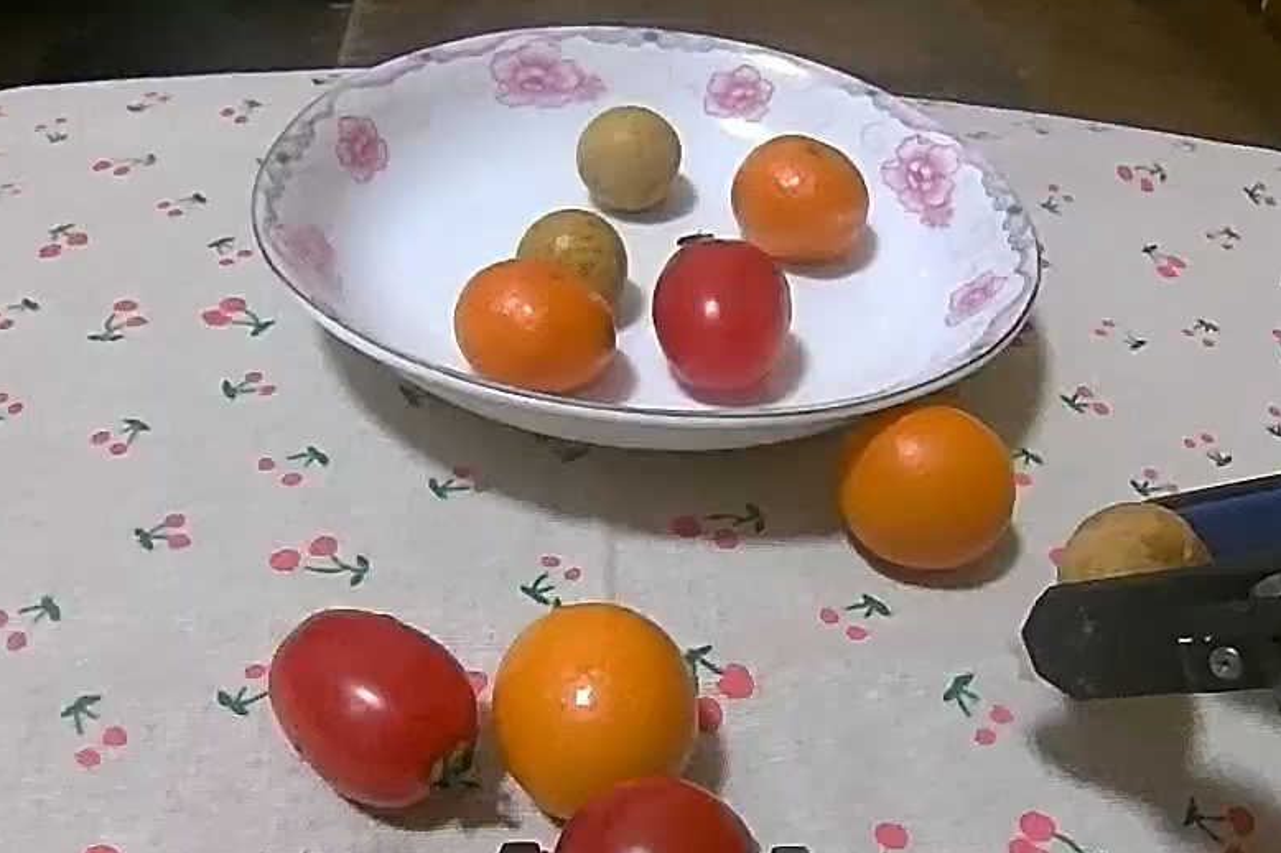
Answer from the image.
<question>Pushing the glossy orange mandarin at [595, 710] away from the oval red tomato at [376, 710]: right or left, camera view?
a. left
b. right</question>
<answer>b. right</answer>
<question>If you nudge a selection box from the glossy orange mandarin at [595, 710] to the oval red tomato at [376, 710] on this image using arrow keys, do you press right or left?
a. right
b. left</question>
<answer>b. left</answer>
